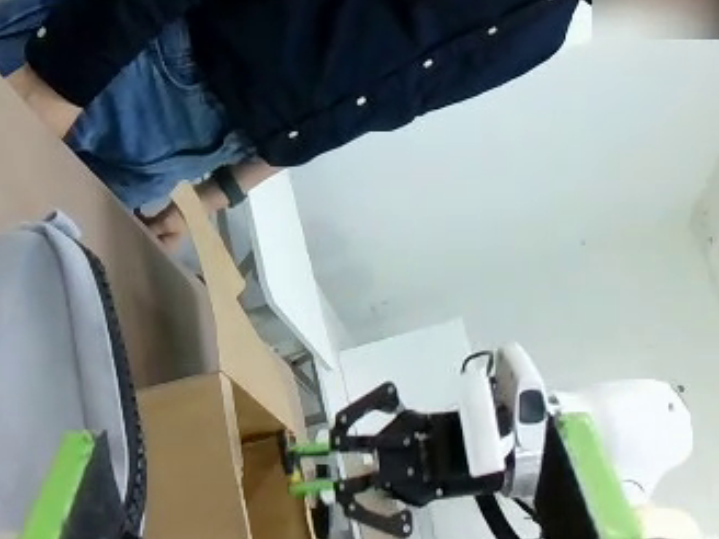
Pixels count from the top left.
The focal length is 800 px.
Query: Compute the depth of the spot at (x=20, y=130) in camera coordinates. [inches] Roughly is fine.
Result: I'd estimate 22 in.
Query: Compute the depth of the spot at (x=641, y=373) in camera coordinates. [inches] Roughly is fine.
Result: I'd estimate 137 in.
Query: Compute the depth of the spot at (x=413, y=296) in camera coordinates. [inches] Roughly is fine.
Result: I'd estimate 147 in.
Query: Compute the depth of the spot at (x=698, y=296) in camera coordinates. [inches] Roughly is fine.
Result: I'd estimate 138 in.
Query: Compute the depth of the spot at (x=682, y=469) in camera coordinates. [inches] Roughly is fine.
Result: I'd estimate 130 in.
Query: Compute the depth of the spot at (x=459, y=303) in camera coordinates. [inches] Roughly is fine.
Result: I'd estimate 147 in.
